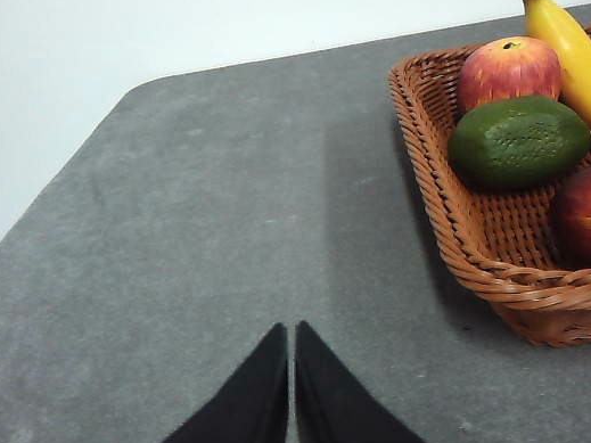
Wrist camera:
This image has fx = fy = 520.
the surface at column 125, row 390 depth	27 cm
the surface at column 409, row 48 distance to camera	64 cm
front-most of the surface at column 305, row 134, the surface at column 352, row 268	the surface at column 352, row 268
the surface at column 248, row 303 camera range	31 cm
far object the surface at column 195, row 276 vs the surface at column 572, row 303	the surface at column 195, row 276
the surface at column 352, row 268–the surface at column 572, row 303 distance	14 cm
